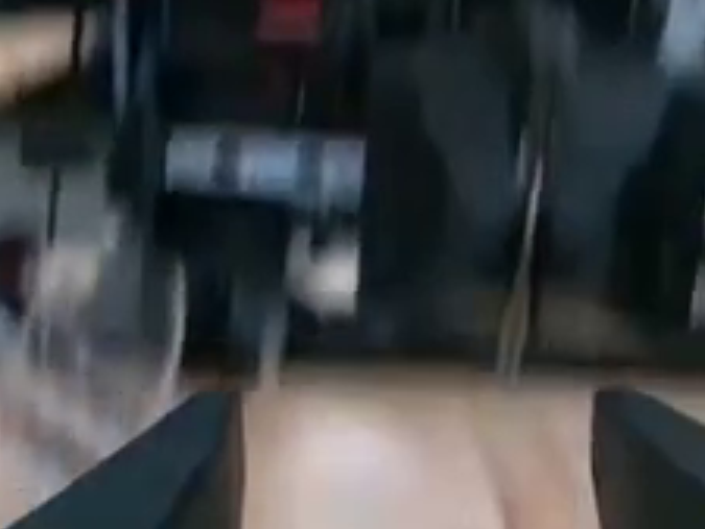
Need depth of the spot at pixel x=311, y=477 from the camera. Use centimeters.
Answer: 49.2 centimeters
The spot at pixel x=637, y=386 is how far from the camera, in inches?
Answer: 24.0 inches
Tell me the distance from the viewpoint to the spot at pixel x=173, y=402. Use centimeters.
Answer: 55.6 centimeters
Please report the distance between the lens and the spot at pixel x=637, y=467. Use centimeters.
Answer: 9.3 centimeters
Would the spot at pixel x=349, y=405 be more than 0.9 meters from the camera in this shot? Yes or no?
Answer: no
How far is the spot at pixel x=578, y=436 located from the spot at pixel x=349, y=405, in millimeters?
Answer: 125 millimeters
